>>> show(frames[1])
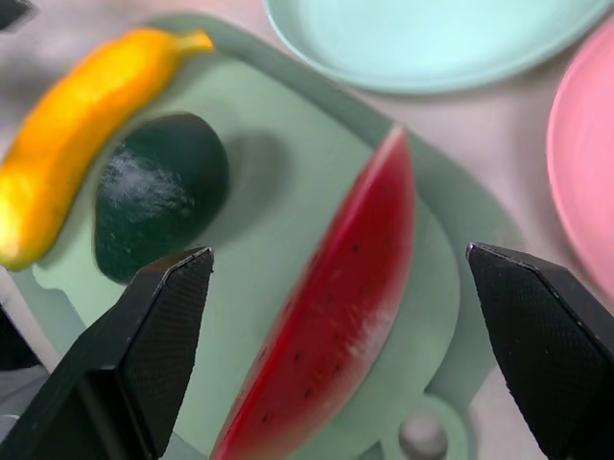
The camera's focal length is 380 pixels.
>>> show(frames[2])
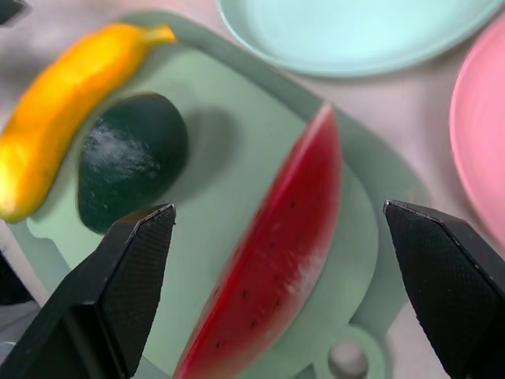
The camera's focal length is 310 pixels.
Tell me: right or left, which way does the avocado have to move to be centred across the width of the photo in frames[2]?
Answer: right
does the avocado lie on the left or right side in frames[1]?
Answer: left
